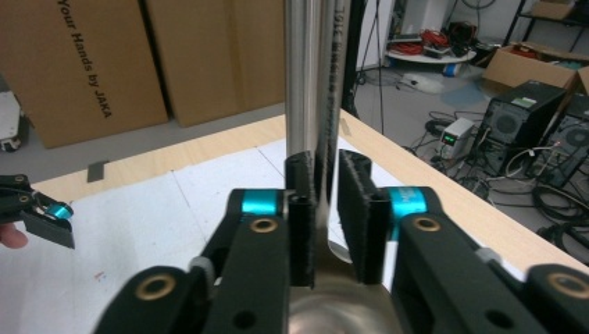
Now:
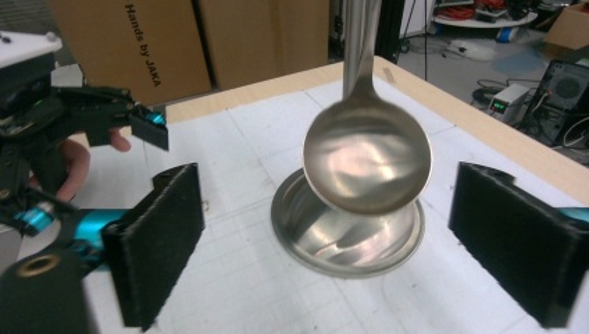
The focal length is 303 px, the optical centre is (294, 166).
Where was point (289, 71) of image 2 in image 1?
[250, 102]
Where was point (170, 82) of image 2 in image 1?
[122, 114]
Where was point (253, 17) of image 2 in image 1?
[212, 49]
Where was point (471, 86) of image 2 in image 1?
[424, 118]
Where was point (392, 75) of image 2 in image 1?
[348, 127]
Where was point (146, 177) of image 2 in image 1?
[68, 266]
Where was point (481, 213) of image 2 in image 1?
on the gripper
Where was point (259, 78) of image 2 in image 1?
[218, 109]
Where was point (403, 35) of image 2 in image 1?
[360, 68]
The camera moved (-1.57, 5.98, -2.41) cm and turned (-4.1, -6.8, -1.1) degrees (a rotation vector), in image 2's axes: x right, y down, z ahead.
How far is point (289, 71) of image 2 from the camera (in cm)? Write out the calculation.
Match in image 1: (250, 102)
Lens distortion: small
With the camera's turn undone = (250, 102) rotated by (4.1, 6.8, 1.1) degrees = (287, 79)
Disparity in y = 79 - 71 = 8 px, too small to triangulate
Depth: about 190.0 cm
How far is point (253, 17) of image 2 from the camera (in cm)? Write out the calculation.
Match in image 1: (212, 49)
Lens distortion: small
With the camera's turn undone = (212, 49) rotated by (4.1, 6.8, 1.1) degrees = (250, 25)
Disparity in y = 25 - 17 = 8 px, too small to triangulate
Depth: about 160.9 cm
